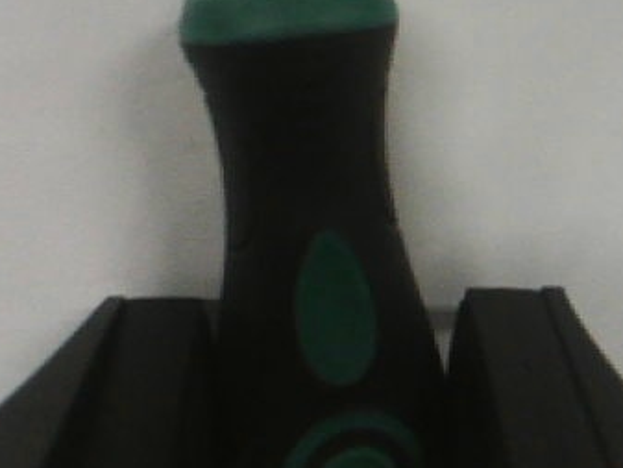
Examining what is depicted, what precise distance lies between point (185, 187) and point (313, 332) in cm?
3.0

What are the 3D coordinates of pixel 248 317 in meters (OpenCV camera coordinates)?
(-0.007, 0.009, 0.100)

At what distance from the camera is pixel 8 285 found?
4.69 inches

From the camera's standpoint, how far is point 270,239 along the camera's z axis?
0.322 feet

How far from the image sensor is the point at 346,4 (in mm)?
93

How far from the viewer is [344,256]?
97 mm

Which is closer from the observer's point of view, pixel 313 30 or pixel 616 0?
pixel 313 30

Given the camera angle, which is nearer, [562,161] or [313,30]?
[313,30]

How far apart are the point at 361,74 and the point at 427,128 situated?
24mm

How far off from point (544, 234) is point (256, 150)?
4.6cm

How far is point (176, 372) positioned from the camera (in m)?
0.095

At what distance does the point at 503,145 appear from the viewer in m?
0.118

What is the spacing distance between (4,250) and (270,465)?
0.147ft

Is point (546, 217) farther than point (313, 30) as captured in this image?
Yes

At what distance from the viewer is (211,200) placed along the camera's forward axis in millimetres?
118

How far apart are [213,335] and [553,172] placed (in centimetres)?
4.9

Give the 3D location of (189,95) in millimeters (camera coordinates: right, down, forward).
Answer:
(-15, -17, 114)

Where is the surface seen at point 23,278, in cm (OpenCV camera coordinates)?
(-3.7, 0.5, 11.9)

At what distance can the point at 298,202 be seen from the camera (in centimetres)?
9.7

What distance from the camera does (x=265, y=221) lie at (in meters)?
0.098

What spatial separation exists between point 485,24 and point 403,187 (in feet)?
0.077
